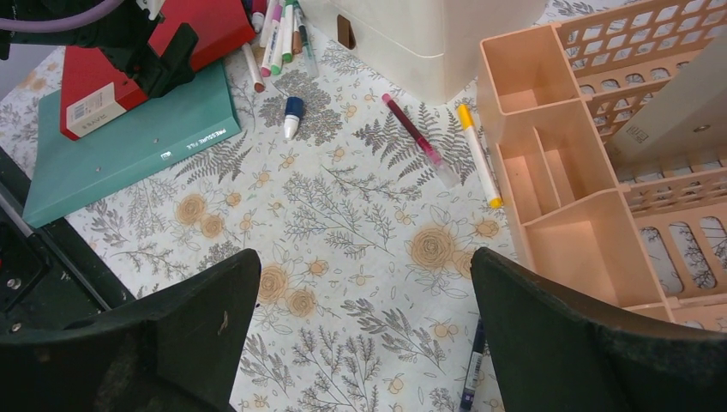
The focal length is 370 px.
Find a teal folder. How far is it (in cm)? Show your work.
Pixel: (87, 167)
Edges: (36, 165), (225, 78)
Span in pixels = √((225 - 36)² + (165 - 78)²) = 208 px
Actual span ≈ 29.9 cm
Depth = focal length · actual span / span in pixels = 370 · 29.9 / 208 = 53.2 cm
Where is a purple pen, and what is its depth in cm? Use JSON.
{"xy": [450, 179], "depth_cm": 38.0}
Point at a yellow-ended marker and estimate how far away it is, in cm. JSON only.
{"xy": [465, 118], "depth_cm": 39.6}
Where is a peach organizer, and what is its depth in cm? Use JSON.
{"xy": [571, 73], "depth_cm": 29.8}
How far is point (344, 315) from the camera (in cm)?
35.8
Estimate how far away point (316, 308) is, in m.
0.367
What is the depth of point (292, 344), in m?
0.359
